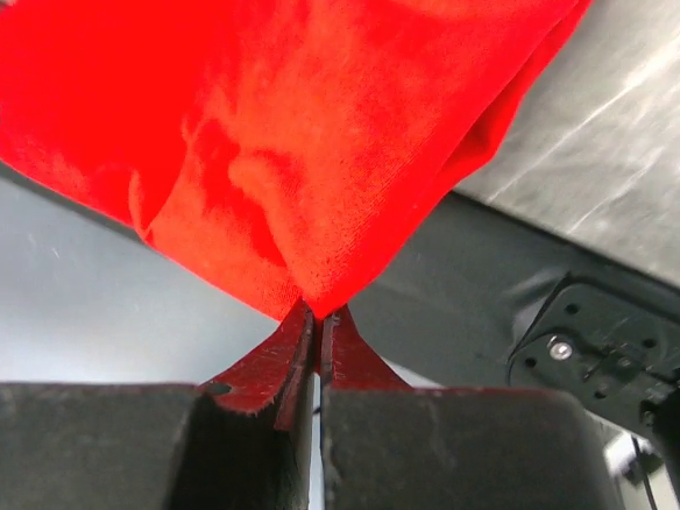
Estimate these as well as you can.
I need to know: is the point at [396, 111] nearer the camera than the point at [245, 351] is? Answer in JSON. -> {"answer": true}
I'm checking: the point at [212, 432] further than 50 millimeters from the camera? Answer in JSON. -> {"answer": false}
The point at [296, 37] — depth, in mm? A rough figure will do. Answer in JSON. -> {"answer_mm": 182}
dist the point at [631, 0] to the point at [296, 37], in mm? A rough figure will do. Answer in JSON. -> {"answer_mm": 132}
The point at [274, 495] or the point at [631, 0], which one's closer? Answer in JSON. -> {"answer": "point at [274, 495]"}
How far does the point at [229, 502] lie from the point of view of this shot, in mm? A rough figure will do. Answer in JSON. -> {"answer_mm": 46}
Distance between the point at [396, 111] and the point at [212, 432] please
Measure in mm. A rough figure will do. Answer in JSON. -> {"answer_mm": 127}
